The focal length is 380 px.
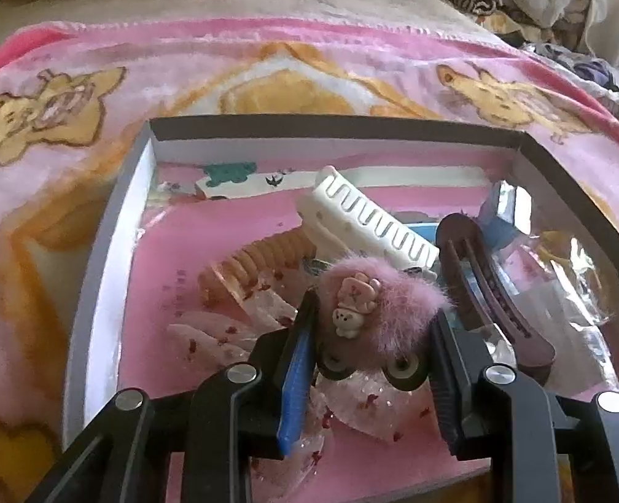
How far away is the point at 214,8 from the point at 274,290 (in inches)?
28.48

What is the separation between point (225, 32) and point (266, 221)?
1.193ft

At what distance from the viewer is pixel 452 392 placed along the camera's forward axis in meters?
0.07

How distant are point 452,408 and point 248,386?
0.04 meters

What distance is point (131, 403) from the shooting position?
72mm

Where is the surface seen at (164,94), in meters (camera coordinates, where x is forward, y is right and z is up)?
(0.324, -0.144, 0.145)

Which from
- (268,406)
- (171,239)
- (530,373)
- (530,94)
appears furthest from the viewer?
(530,94)

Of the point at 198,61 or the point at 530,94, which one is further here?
the point at 530,94

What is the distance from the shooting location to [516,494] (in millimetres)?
45

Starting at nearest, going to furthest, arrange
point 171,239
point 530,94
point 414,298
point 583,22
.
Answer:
point 414,298 → point 171,239 → point 530,94 → point 583,22

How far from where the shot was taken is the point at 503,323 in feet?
0.54

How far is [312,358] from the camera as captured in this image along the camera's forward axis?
10.0 centimetres

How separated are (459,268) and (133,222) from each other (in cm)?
18.3

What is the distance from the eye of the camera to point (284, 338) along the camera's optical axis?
98 millimetres

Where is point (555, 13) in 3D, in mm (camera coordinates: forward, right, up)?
(1092, 996, 984)

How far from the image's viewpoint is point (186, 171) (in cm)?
24.9

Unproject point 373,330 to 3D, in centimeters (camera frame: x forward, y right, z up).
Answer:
(9.5, 1.6, -2.0)

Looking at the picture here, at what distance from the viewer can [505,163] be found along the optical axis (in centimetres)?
28.3

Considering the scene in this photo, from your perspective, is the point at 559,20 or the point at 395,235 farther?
the point at 559,20

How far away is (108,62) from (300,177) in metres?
0.32

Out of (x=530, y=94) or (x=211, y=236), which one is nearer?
(x=211, y=236)

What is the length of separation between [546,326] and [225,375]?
16.9cm

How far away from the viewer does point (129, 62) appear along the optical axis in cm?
36.9
